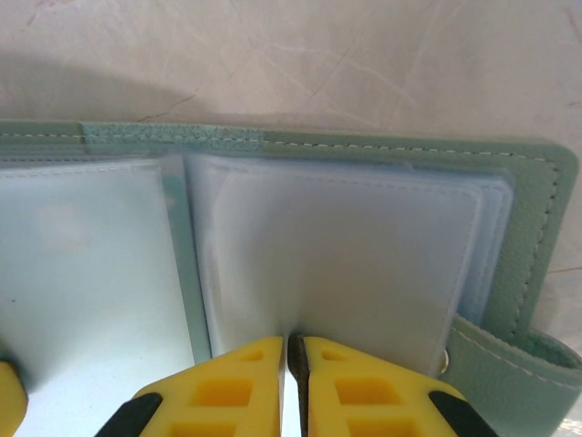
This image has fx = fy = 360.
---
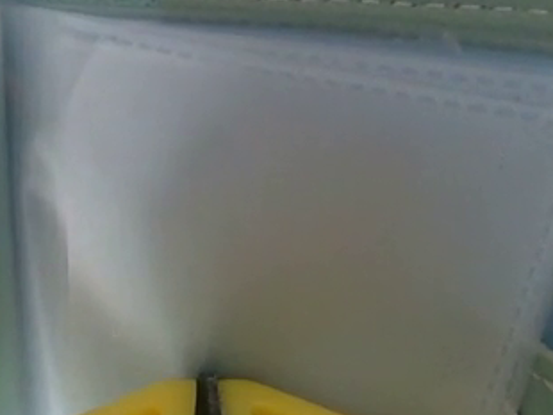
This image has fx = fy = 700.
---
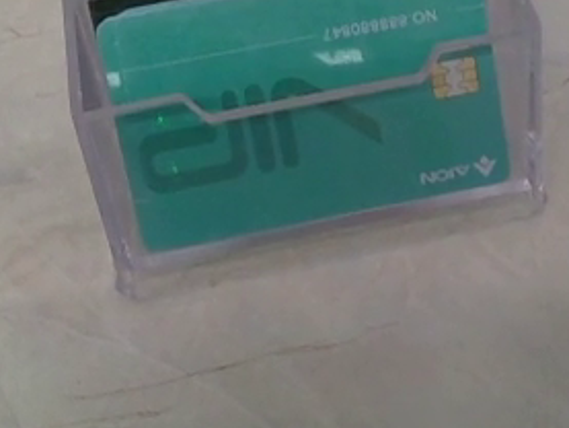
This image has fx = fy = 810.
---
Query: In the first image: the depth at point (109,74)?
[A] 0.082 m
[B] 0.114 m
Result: [A]
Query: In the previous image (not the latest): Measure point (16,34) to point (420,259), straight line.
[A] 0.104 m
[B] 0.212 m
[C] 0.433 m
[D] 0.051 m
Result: [D]
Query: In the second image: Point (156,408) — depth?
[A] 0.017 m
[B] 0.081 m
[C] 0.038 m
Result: [B]
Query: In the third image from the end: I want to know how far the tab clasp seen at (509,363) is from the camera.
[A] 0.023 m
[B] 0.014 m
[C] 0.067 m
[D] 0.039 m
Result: [C]
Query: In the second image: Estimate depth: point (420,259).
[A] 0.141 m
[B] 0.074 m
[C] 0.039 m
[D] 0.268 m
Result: [B]
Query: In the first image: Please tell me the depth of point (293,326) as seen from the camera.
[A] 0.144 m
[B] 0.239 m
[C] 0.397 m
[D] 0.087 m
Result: [D]
